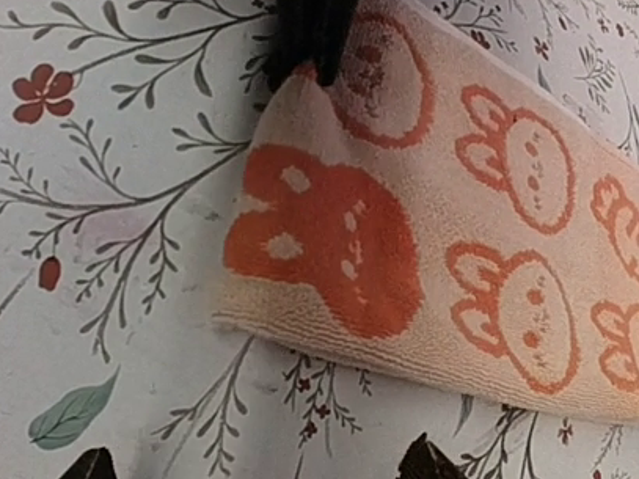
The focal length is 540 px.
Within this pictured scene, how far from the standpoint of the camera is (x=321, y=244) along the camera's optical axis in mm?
138

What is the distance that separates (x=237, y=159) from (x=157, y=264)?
38 mm

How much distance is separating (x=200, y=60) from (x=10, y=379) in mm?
103

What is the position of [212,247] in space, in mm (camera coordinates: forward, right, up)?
(141, -28, -2)

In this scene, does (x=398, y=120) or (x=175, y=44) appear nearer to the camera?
(x=175, y=44)

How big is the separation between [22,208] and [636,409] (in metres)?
0.23

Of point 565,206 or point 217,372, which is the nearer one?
point 217,372

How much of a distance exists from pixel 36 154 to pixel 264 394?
8.7 cm

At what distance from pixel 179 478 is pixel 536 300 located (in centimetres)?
12.8

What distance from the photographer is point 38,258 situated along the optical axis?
0.12m

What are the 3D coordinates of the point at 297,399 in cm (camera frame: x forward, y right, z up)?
(14.5, -0.5, -4.5)

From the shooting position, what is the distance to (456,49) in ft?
0.63

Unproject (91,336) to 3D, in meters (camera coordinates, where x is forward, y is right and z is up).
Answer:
(0.121, -0.055, -0.025)

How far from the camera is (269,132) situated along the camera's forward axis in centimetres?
14.2

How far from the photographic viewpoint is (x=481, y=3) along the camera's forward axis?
22.4 centimetres

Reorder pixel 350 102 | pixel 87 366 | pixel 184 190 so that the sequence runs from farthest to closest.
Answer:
pixel 350 102
pixel 184 190
pixel 87 366

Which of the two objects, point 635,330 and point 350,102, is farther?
point 635,330

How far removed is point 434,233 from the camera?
0.535ft

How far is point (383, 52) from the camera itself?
0.568 ft

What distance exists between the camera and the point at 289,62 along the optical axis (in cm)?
15.0

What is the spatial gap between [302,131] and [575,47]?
0.666ft

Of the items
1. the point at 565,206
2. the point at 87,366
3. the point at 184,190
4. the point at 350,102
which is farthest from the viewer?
the point at 565,206

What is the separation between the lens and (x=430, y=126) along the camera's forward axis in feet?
0.57
